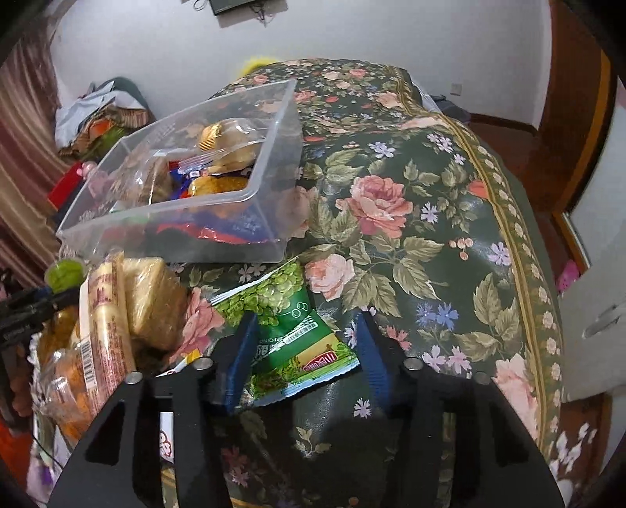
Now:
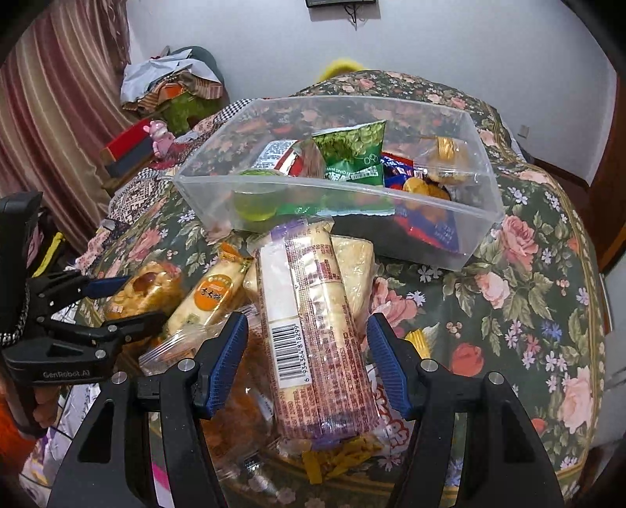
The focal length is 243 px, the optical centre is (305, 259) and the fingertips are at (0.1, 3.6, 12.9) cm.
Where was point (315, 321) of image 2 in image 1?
[96, 338]
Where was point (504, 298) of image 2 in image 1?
[344, 283]
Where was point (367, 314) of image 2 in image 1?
[173, 326]
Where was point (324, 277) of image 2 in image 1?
[99, 302]
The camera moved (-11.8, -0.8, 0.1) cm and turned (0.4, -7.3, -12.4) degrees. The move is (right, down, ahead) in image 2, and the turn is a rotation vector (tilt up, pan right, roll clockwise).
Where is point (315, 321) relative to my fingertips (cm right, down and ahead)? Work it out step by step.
In image 1: (96, 338)
Lens distortion: too large to triangulate
Estimated depth ≈ 10.6 cm
Right of the camera = (x - centre x) × depth / focal length = (315 - 305) × 10.6 / 243 = 0.4 cm
Down from the camera = (y - centre y) × depth / focal length = (321 - 259) × 10.6 / 243 = 2.7 cm
Offset = (right, down, depth) - fingertips = (0.4, 2.7, 10.6) - (0.1, 3.6, 12.9) = (0.3, -0.9, -2.3) cm
Would the fingertips close on that exact spot? maybe
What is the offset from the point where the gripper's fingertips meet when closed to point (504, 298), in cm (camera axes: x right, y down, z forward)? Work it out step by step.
In image 1: (344, 283)
Lens distortion: too large to triangulate
Estimated depth ≈ 14.2 cm
Right of the camera ≈ 15.7 cm
Down from the camera ≈ 3.1 cm
Offset = (right, down, depth) - fingertips = (15.7, 3.1, 14.2) - (0.1, 3.6, 12.9) = (15.6, -0.5, 1.3) cm
Would the fingertips close on that exact spot? no
